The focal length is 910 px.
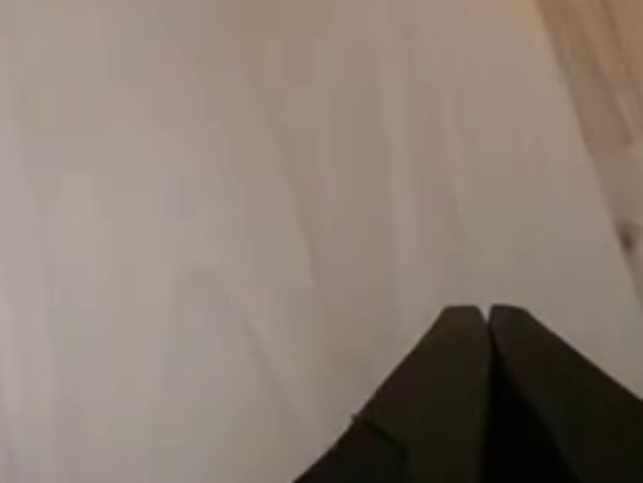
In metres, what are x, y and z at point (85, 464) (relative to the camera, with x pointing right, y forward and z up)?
(-0.031, 0.125, -0.029)

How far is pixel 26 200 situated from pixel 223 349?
3.5cm

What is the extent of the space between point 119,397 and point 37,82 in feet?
0.154

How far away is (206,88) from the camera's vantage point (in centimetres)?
13.5

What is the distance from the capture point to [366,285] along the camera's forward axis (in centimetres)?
13.0

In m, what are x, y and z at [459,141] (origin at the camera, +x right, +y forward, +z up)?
(0.021, 0.135, 0.015)

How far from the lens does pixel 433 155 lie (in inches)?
5.30

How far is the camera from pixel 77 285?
129 mm

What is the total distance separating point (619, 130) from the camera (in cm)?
13.6

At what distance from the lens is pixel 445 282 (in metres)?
0.131

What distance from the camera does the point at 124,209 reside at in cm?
13.1

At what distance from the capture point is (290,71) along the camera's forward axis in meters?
0.136

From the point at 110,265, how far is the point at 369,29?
0.052m

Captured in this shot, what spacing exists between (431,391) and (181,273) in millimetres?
58

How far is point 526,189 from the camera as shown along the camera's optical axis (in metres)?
0.134

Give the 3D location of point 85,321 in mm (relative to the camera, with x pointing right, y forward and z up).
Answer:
(-32, 128, -11)

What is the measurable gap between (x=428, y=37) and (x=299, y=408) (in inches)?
2.31

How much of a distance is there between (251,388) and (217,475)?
12 millimetres
